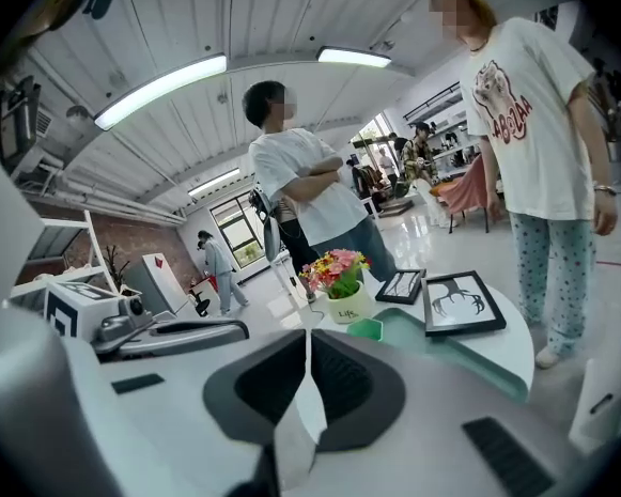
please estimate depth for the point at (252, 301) 2.75m
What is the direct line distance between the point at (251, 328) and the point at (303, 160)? 2.03m
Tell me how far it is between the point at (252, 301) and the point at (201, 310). 0.96m
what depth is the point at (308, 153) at 0.65m
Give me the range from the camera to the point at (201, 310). 2.44m
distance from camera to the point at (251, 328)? 1.89m
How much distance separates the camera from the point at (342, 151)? 4.47m
